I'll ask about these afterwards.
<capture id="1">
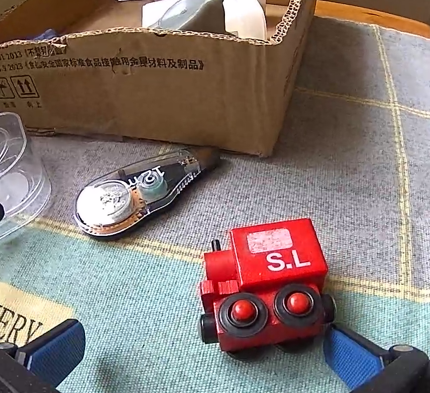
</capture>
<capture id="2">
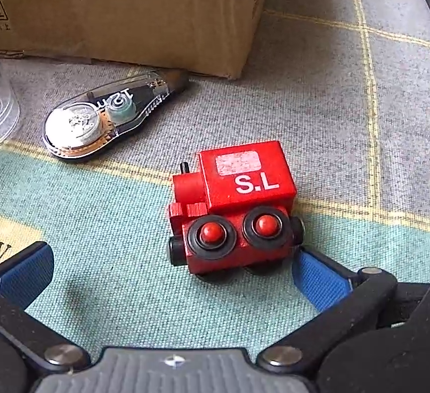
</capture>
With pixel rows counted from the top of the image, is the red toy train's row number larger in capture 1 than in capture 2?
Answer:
yes
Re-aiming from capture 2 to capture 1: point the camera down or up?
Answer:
up
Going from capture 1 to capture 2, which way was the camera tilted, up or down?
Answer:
down
